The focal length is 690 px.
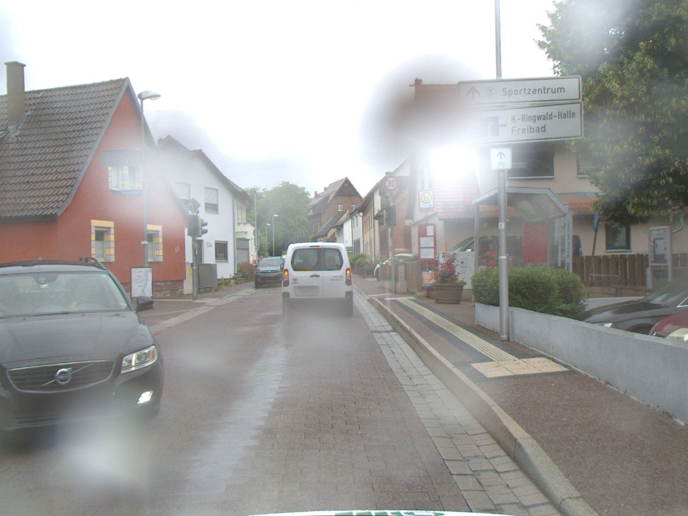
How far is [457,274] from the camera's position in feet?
68.1

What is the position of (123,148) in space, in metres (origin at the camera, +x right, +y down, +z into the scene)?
(-8.27, -3.92, 26.18)

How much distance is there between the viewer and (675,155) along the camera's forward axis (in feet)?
42.8

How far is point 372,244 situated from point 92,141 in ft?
146

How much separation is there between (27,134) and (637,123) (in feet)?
71.5

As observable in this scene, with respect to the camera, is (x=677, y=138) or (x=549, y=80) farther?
(x=677, y=138)

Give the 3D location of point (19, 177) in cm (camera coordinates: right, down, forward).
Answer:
(-1152, -273, 2478)

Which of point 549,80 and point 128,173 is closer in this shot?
point 549,80

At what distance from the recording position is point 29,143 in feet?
84.7

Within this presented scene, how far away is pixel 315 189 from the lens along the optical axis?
54.5 ft

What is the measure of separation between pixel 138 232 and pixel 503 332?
1939 cm

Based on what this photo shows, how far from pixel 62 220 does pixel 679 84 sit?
18600 mm

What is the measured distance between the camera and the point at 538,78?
9.90 m

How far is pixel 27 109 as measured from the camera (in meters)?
27.0

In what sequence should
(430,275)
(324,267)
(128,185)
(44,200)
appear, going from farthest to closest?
1. (128,185)
2. (44,200)
3. (430,275)
4. (324,267)

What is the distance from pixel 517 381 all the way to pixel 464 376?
700mm

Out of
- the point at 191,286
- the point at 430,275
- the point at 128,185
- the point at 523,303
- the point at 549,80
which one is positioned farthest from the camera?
the point at 191,286

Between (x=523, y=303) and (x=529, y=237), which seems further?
(x=529, y=237)

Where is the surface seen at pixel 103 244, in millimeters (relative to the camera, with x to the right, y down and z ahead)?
(-8735, -472, 25385)

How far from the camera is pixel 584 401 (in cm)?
604

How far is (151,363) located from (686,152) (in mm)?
11061

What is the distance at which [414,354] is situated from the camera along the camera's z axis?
415 inches

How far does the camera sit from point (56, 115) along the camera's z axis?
26.5m
